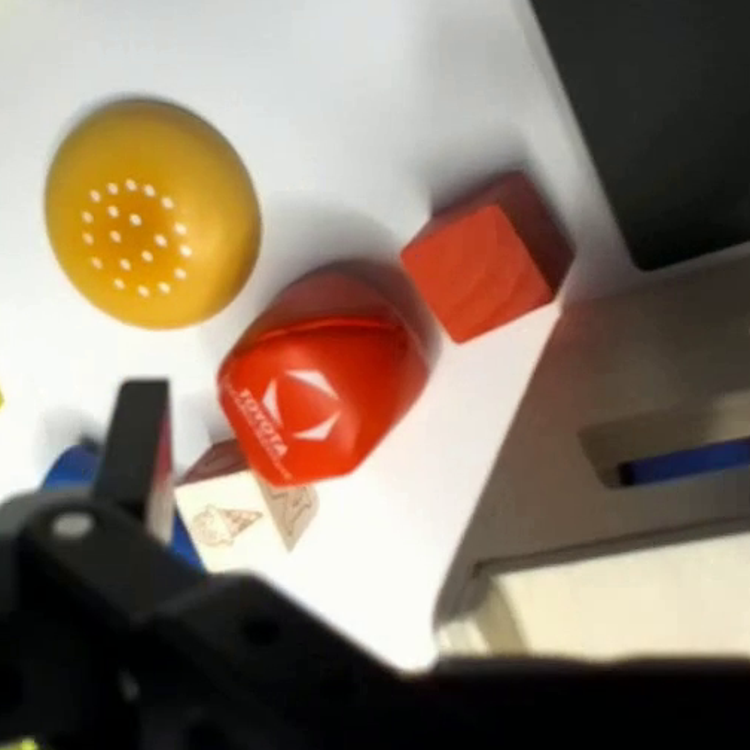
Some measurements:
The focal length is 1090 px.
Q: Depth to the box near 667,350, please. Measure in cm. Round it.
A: It's roughly 22cm from the lens.
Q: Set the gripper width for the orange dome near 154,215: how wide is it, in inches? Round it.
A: I'd put it at 3in.
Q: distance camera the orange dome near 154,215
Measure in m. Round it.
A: Approximately 0.30m.
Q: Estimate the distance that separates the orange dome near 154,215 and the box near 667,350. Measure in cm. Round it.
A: Looks like 14cm.
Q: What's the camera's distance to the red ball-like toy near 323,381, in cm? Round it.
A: About 27cm from the camera.
